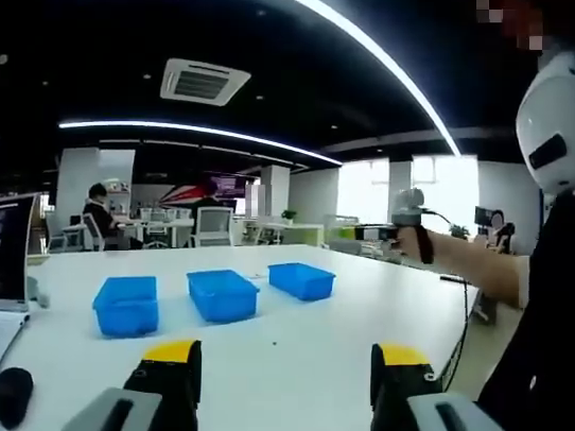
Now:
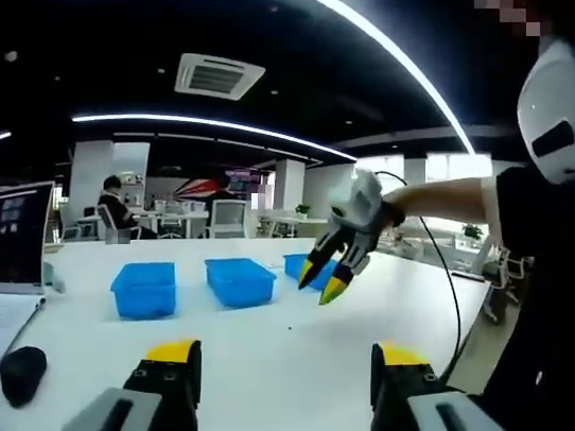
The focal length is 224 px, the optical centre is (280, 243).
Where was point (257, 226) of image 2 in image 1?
[243, 232]
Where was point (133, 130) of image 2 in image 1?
[119, 136]
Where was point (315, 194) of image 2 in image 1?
[301, 199]
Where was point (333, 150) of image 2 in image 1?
[318, 155]
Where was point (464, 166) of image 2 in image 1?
[450, 168]
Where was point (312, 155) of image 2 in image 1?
[297, 160]
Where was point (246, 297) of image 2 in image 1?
[229, 312]
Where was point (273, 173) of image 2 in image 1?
[258, 179]
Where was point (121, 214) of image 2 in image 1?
[107, 223]
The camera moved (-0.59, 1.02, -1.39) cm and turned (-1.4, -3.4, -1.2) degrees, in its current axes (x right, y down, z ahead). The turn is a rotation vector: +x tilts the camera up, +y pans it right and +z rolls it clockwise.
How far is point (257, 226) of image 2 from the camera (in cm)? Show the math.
In image 1: (243, 232)
Lens distortion: small
Without the rotation = (243, 232) rotated by (1.4, 3.4, 1.2) degrees = (257, 226)
Disparity in x = 257 - 257 = 0 px, too small to triangulate
Depth: about 532.4 cm
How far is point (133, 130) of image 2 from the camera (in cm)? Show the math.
In image 1: (119, 136)
Lens distortion: too large to triangulate
Depth: about 361.3 cm
